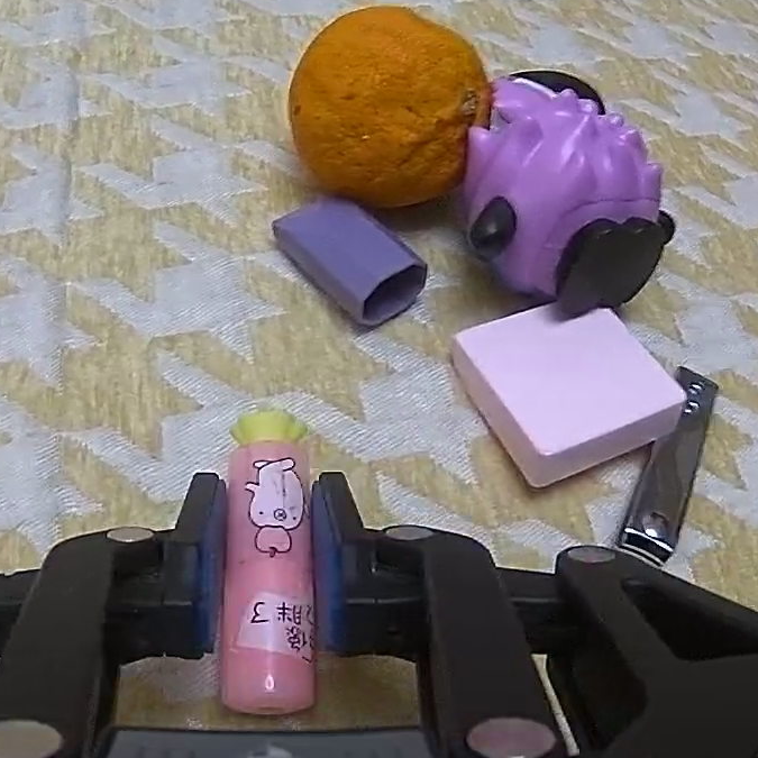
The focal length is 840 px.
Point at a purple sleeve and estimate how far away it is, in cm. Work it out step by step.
Position in the image: (349, 261)
Opposite edges: (300, 206), (406, 310)
Apparent size = sqrt((406 - 300)**2 + (310 - 206)**2) = 148 px
Physical size ~ 3.8 cm
Distance = focal length * physical size / apparent size = 840 * 3.8 / 148 = 21.6 cm
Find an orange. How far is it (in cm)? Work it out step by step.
Position in the image: (386, 106)
Opposite edges: (343, 198), (425, 17)
Apparent size = sqrt((425 - 343)**2 + (198 - 17)**2) = 199 px
Physical size ~ 5.1 cm
Distance = focal length * physical size / apparent size = 840 * 5.1 / 199 = 21.5 cm
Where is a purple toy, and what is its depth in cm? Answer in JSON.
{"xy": [559, 209], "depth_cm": 18.3}
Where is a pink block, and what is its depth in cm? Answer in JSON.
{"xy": [565, 404], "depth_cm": 17.6}
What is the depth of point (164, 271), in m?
0.216
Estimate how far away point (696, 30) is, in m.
0.304
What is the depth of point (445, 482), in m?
0.180
